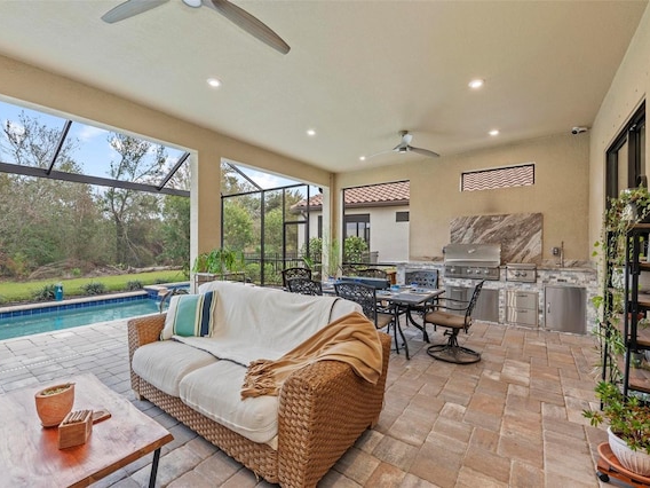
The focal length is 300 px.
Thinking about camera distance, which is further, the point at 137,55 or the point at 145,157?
the point at 145,157

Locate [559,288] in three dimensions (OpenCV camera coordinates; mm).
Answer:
(3623, 683, 4769)

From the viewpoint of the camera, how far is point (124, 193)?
791 centimetres

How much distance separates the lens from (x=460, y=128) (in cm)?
477

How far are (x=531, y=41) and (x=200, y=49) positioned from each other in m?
3.02

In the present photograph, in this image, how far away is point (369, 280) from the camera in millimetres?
4341

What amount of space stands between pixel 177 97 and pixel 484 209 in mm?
5407

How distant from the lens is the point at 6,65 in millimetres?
2981

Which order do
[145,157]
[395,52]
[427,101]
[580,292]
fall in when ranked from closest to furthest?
[395,52] → [427,101] → [580,292] → [145,157]

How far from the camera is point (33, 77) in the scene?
315cm

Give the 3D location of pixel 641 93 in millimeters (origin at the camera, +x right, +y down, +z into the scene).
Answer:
(2609, -1245, 2554)

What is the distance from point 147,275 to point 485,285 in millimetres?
8531

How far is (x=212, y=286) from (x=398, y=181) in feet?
16.5

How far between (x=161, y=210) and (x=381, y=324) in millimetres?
7616

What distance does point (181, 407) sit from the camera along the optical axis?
2083 mm

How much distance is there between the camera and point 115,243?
309 inches

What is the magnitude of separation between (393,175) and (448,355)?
4.31m

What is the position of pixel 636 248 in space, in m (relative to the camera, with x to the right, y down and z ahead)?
(1.82, 0.02, 1.81)

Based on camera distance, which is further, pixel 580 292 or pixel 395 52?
pixel 580 292

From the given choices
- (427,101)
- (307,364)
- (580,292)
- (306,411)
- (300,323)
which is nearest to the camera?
(306,411)

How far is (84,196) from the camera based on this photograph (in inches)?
287

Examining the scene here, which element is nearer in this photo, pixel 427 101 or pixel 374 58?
pixel 374 58

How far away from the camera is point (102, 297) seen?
7413 mm
